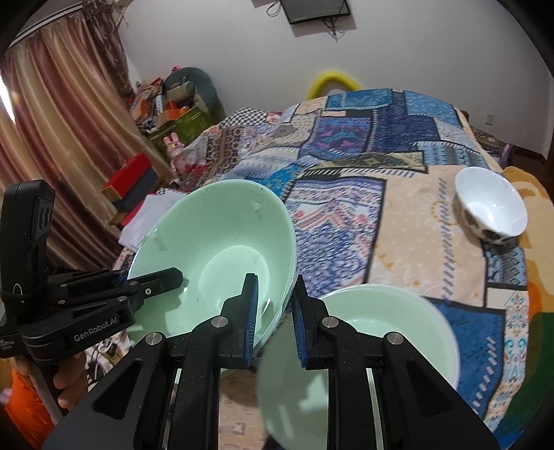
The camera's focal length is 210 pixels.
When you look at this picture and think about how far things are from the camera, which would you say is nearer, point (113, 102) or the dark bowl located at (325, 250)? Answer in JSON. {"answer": null}
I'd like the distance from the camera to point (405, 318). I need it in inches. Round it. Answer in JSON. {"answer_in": 7}
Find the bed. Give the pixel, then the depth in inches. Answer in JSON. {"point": [409, 242], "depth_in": 9}
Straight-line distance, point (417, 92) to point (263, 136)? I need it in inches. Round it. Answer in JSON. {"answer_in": 46}
